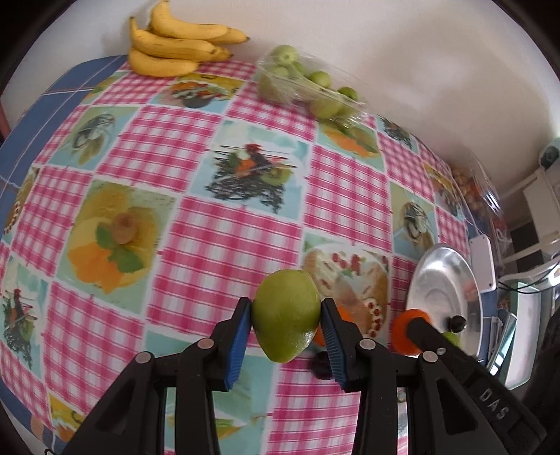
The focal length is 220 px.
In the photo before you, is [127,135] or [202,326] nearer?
[202,326]

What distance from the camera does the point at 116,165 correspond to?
6.72 inches

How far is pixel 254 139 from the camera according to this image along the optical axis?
230 mm

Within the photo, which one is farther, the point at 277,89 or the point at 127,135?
the point at 277,89

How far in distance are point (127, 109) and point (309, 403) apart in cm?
41.3

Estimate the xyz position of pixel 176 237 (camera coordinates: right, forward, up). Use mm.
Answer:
(-94, 173, 8)

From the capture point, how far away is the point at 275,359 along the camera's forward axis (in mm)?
106

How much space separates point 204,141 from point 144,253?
5.45 inches

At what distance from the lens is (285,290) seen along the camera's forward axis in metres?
0.102

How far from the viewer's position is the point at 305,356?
174 millimetres

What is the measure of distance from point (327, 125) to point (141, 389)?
0.339 meters

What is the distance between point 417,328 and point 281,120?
0.914 feet

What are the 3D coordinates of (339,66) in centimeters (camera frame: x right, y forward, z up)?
(10.2, 28.2, 33.0)

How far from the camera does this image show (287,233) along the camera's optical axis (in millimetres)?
206

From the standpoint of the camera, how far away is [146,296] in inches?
5.90

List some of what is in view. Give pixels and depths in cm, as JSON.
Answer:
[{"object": "green fruit", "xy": [287, 319], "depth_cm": 9.8}]

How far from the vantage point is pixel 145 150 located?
0.186 meters

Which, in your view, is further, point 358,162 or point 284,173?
point 358,162
